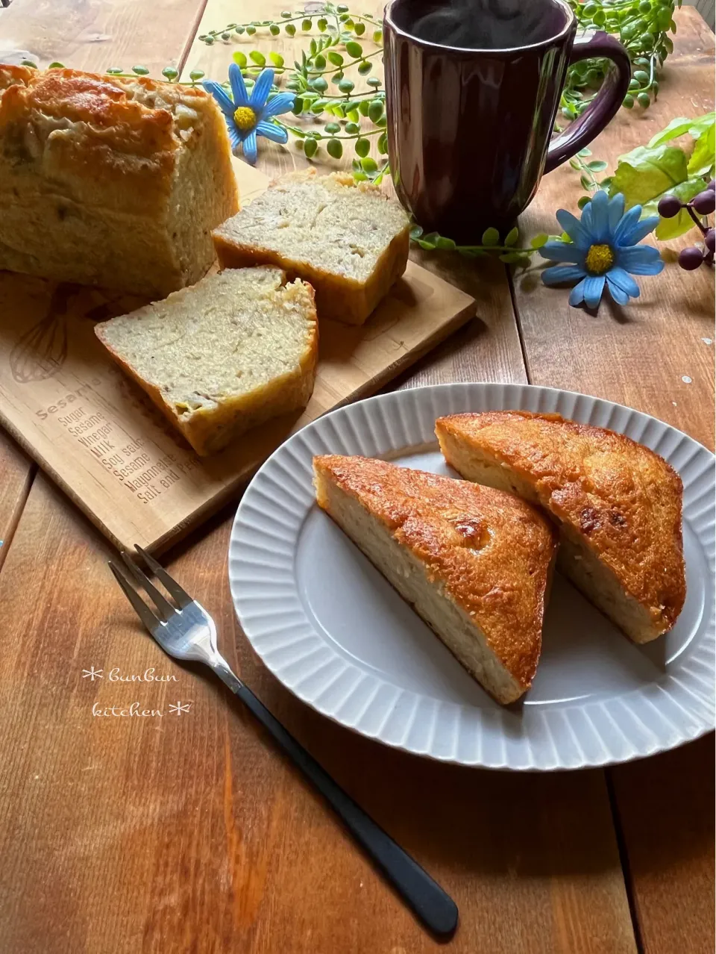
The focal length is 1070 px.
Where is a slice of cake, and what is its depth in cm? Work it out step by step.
Location: (451, 559)
Edges: (327, 456), (541, 647)
Apparent span = sqrt((541 - 327)^2 + (647 - 456)^2) = 287 px
Physical span: about 9.8 cm
Distance from the camera = focal length * physical span / apparent span = 1070 * 9.8 / 287 = 36.5 cm
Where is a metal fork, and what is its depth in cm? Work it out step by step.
Location: (201, 646)
Edges: (124, 555), (453, 929)
Apparent span = sqrt((453 - 124)^2 + (929 - 555)^2) = 498 px
Physical span: about 16.0 cm
Distance from the camera = focal length * physical span / apparent span = 1070 * 16.0 / 498 = 34.4 cm
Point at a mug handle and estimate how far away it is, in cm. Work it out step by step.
Location: (602, 98)
Edges: (550, 172), (616, 40)
Apparent span = sqrt((616 - 550)^2 + (172 - 40)^2) = 148 px
Physical span: about 6.8 cm
Distance from the camera = focal length * physical span / apparent span = 1070 * 6.8 / 148 = 49.2 cm
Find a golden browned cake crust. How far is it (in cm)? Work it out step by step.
Location: (596, 495)
Edges: (491, 411), (685, 587)
Apparent span = sqrt((685 - 491)^2 + (587 - 411)^2) = 262 px
Physical span: about 9.2 cm
Distance from the camera = focal length * physical span / apparent span = 1070 * 9.2 / 262 = 37.6 cm
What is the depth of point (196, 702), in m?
0.36
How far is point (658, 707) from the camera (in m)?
0.34
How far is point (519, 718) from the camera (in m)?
0.34
